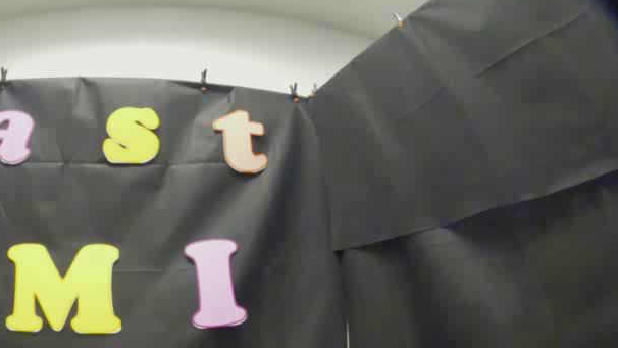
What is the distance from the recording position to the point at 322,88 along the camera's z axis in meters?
1.285

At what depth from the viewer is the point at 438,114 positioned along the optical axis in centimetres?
88.2

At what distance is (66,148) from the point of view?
31.72 inches

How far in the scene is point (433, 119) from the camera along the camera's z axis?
892 millimetres

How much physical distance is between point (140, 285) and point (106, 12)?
1719mm

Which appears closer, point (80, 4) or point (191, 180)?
point (191, 180)

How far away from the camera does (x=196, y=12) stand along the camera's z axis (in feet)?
5.580

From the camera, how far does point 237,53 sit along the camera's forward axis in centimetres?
162.7

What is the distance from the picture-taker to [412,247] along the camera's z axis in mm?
880

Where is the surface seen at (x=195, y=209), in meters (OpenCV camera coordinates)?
(-0.345, 0.121, 0.941)

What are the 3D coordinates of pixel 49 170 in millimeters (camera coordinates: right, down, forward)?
(-758, -45, 748)

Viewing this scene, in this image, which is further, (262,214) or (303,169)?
(303,169)

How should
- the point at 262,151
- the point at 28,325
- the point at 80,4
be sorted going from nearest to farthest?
the point at 28,325 → the point at 262,151 → the point at 80,4

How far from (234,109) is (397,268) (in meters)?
0.836

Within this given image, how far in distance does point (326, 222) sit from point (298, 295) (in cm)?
29.9

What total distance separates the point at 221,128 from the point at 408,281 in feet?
2.719

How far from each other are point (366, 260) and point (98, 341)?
33.56 inches

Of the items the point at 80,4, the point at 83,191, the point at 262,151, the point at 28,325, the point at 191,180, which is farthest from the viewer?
the point at 80,4

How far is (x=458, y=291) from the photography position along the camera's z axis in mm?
739

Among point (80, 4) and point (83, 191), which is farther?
point (80, 4)

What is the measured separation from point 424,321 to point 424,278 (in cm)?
13.6

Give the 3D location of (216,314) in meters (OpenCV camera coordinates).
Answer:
(-0.247, 0.459, 0.826)

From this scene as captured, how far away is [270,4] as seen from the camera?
1.970 m
